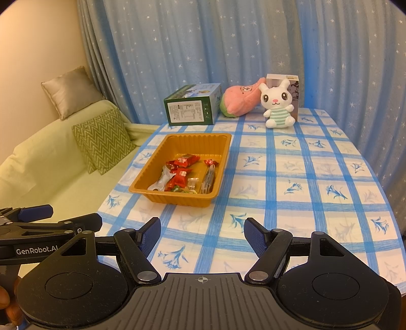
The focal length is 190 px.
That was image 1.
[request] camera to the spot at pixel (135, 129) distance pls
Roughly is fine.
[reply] 1406mm
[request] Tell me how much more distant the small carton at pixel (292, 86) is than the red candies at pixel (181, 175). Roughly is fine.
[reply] 117mm
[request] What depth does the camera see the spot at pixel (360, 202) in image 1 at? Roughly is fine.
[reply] 357mm
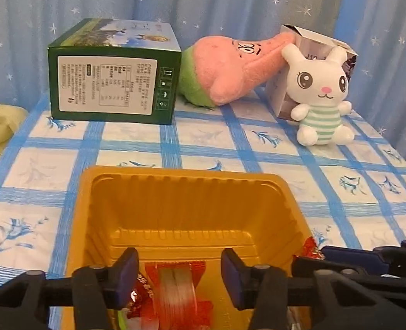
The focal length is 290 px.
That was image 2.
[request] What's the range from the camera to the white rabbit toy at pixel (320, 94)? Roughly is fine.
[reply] 471mm
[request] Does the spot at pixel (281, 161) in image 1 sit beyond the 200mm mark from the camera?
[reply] Yes
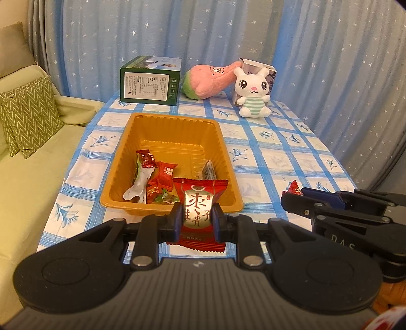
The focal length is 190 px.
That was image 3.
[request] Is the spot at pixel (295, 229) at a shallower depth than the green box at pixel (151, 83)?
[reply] Yes
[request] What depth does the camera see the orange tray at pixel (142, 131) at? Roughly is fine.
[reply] 454mm
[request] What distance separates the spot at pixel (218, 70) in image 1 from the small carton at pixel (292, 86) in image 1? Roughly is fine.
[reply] 507mm
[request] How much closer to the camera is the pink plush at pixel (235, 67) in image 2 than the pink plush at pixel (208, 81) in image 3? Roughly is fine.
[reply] 146mm
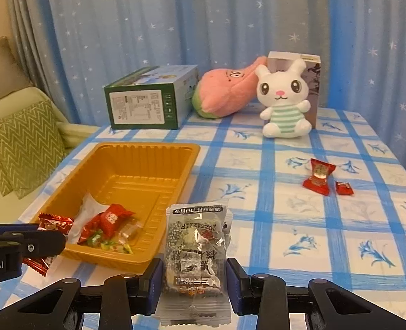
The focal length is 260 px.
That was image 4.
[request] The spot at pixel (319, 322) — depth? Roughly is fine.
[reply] 62mm
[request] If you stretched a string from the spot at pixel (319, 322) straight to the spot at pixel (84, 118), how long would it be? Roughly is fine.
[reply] 1580mm
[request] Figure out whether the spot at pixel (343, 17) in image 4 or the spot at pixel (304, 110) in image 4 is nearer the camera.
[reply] The spot at pixel (304, 110) in image 4
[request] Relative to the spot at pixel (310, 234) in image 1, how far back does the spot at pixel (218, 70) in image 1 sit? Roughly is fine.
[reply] 648mm
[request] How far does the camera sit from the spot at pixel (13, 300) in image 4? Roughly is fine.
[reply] 283mm
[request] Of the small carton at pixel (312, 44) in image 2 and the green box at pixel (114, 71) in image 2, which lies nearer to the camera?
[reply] The green box
